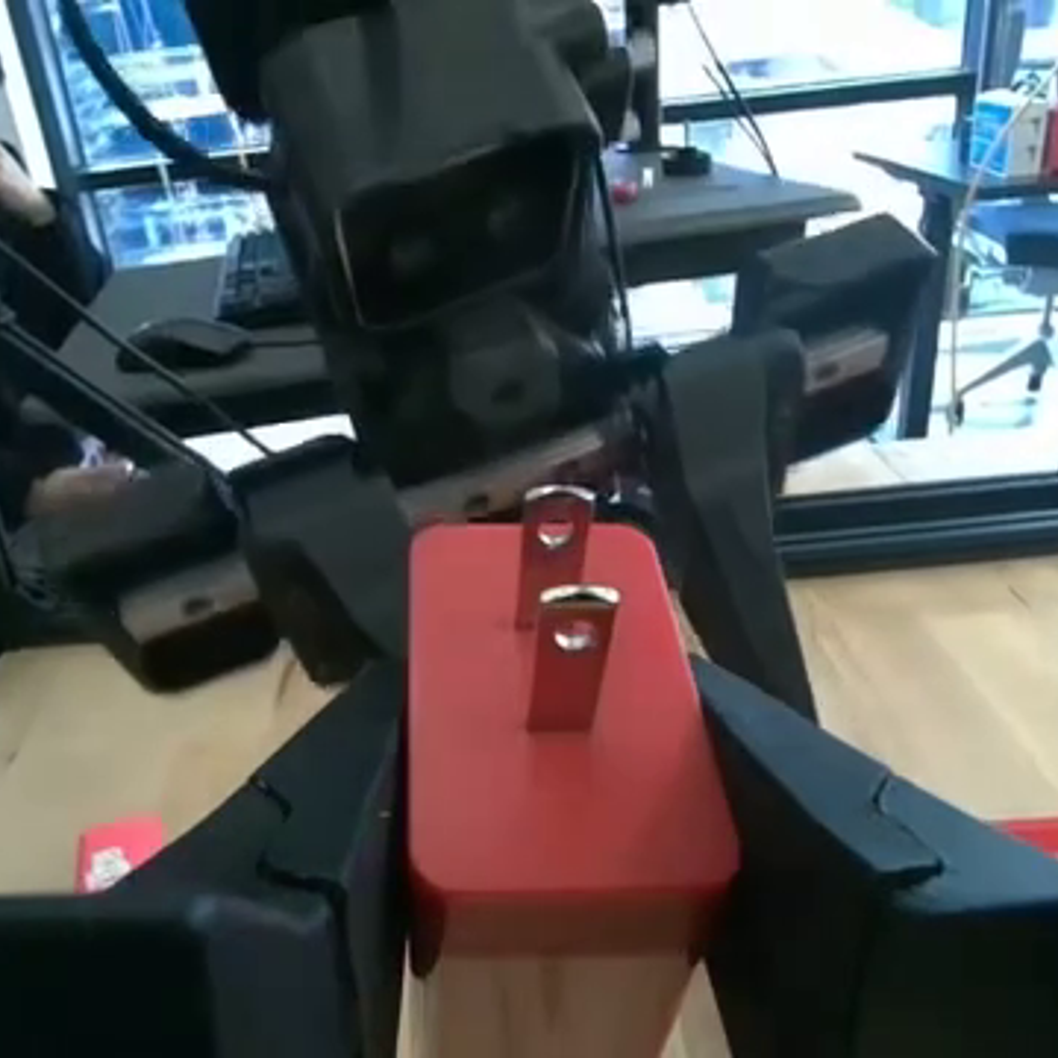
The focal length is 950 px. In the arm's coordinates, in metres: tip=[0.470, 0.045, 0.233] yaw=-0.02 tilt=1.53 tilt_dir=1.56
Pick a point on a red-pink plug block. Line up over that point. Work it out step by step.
Red-pink plug block: at (553, 762)
Going straight down, the gripper lands at: (552, 688)
Gap right in the picture ~ -0.001 m
Gap up in the picture ~ -0.025 m
Picture right, in the arm's axes = (cos(yaw), sin(yaw)) = (cos(-0.02), sin(-0.02)) = (1.000, -0.020)
Picture up, in the arm's axes = (-sin(yaw), cos(yaw)) = (0.020, 1.000)
Move = gap right * picture right + gap up * picture up = -0.001 * (1.000, -0.020) + (-0.025) * (0.020, 1.000) = (-0.002, -0.025) m
Target = tip + move = (0.470, 0.045) + (-0.002, -0.025) = (0.468, 0.020) m
Distance to move = sqrt((-0.002)**2 + (-0.025)**2) = 0.025 m
Lined up before the move (within 0.02 m)? 0.025 >= 0.02, so no
